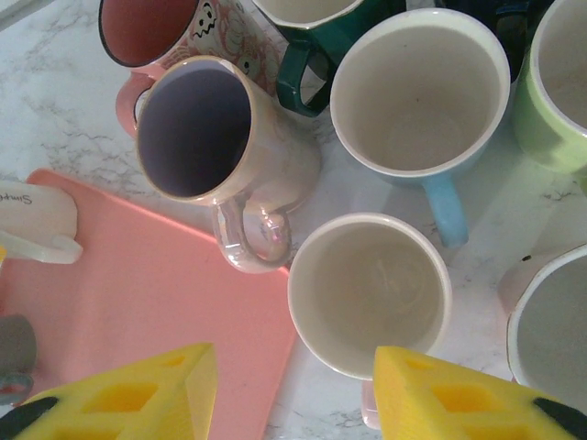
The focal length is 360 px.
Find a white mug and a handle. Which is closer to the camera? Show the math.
White mug: pixel (370, 286), depth ≈ 27.1 cm
Handle: pixel (441, 192), depth ≈ 17.5 cm
Compare the depths: 17.5 < 27.1
Answer: handle
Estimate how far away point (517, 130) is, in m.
0.218
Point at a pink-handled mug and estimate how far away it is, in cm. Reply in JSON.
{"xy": [148, 36], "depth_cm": 26.4}
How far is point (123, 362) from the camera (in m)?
0.362
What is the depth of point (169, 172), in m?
0.231
